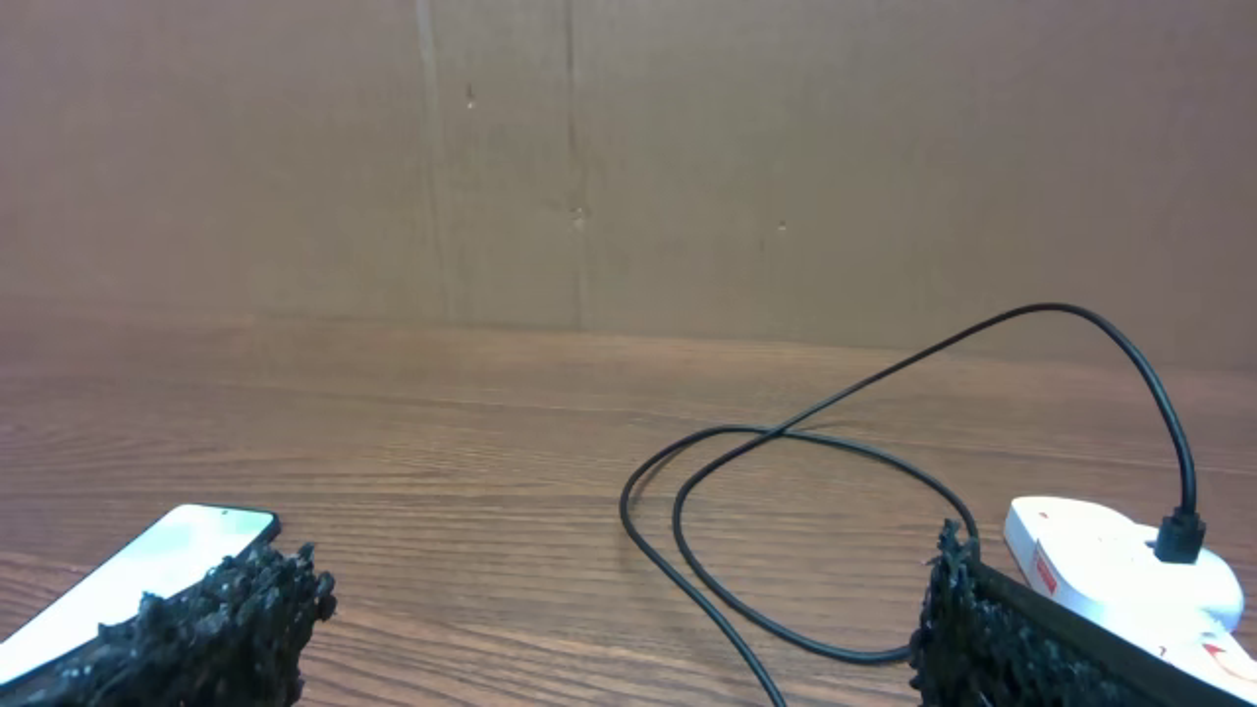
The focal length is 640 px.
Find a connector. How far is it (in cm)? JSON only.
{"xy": [1181, 539], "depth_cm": 26.3}
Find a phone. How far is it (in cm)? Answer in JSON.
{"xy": [203, 533], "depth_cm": 37.4}
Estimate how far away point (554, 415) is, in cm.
50.7
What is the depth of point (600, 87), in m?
0.57
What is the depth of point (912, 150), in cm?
53.9
